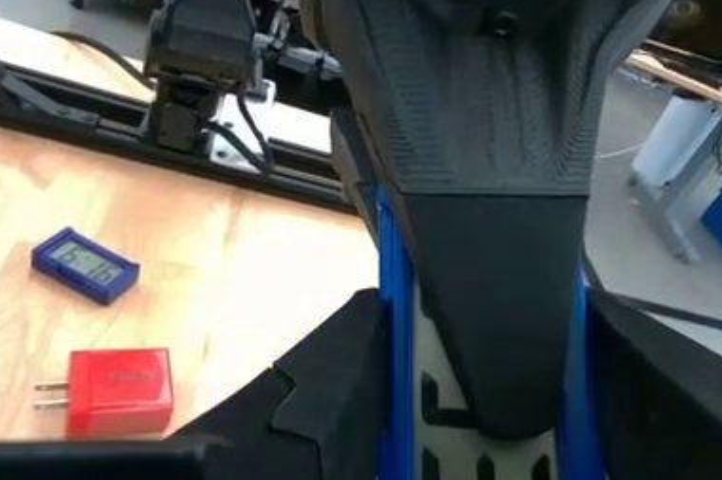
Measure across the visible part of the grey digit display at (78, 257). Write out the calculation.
Actual span ~ 4.5 cm
Edges: (58, 246), (114, 278)
Apparent span = sqrt((114 - 58)**2 + (278 - 246)**2) = 64 px
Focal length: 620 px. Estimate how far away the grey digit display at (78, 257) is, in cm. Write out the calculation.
Depth = focal length * actual span / apparent span = 620 * 4.5 / 64 = 43.6 cm
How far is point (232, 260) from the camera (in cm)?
50.5
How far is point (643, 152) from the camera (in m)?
3.292
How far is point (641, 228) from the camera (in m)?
2.948
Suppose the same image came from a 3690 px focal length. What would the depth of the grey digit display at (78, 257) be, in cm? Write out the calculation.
Depth = focal length * actual span / apparent span = 3690 * 4.5 / 64 = 259.5 cm
